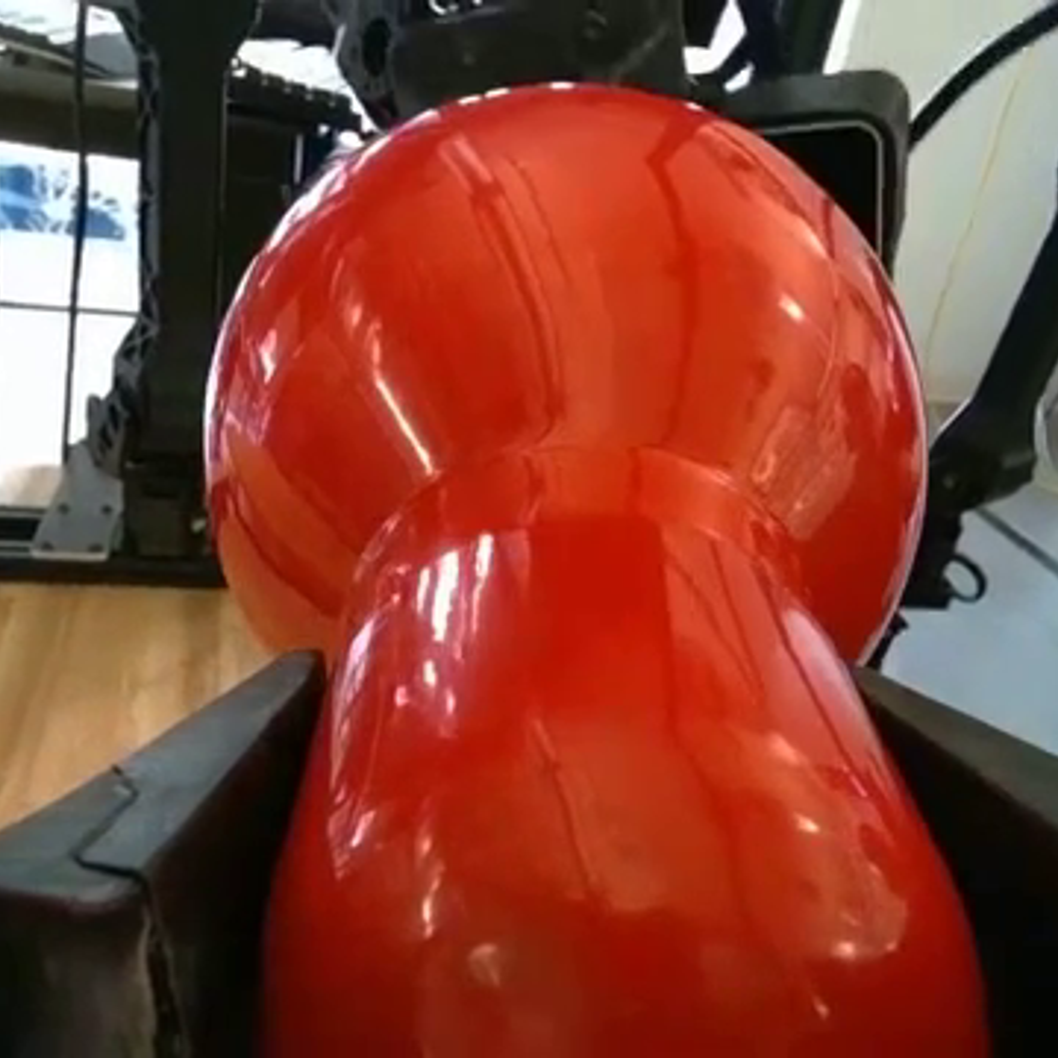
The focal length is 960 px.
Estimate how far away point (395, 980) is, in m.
0.063
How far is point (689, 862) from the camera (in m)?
0.062
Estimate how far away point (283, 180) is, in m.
0.853
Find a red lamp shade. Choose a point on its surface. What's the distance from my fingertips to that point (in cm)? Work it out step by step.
Where the fingertips would meet: pixel (555, 706), depth ≈ 11.0 cm
Red lamp shade: pixel (565, 439), depth ≈ 10.0 cm
Ahead = object depth - fingertip depth = 10.0 - 11.0 = -1.0 cm
Right of the fingertips ≈ 0.0 cm
Down from the fingertips ≈ -3.0 cm
Straight-line distance = sqrt(ahead^2 + right^2 + down^2) = sqrt((-1.0)^2 + 0.0^2 + (-3.0)^2) = 3.2 cm
